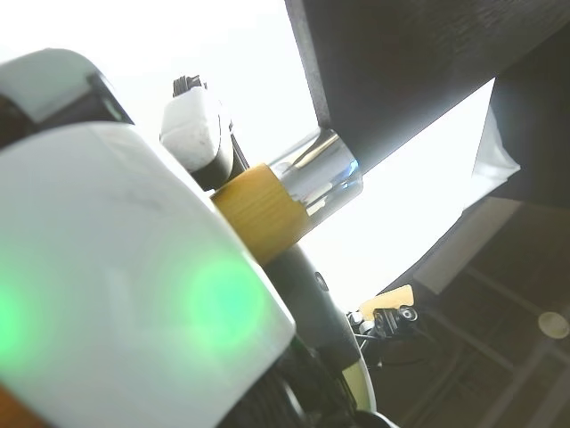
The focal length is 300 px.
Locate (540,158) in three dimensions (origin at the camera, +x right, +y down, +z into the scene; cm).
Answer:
(55.9, -18.8, 65.6)

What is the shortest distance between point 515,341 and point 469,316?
311 millimetres

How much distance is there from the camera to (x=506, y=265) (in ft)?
7.022

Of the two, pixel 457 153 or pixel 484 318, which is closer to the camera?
pixel 457 153

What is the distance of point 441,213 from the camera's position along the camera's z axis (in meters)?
0.657

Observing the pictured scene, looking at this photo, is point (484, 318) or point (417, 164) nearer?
point (417, 164)

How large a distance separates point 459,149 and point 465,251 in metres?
1.865

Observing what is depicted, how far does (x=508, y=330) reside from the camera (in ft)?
6.412

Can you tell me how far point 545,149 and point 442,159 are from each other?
0.303 metres

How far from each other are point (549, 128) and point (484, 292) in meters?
1.900

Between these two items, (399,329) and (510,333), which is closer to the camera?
(399,329)

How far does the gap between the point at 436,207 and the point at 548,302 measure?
1935 mm

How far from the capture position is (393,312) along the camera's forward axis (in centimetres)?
33.3

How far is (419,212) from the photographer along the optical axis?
0.600 metres

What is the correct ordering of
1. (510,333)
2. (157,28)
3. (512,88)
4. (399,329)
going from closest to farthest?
(157,28)
(399,329)
(512,88)
(510,333)

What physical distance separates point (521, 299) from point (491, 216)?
61.7 centimetres

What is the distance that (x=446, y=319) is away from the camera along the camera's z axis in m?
2.194

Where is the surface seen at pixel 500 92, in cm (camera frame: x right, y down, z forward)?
(36.0, -26.2, 50.7)

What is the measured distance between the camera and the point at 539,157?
2.142 ft

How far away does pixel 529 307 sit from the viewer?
1.954 metres

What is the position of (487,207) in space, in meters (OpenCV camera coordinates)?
(1.411, -0.243, 2.142)

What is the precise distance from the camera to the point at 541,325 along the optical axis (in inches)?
73.12

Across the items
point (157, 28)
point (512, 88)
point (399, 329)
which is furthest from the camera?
point (512, 88)
